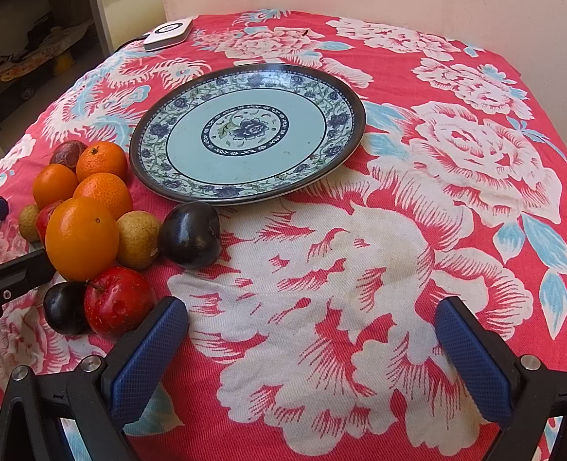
The camera's distance to point (392, 310) comes out to 11.2 centimetres.
As for point (278, 300) and point (382, 423), the farther away is point (278, 300).
Looking through the camera, point (410, 358) is about 10.0 centimetres away.
As far as I can tell, point (218, 460) is 8.2 centimetres from the camera.
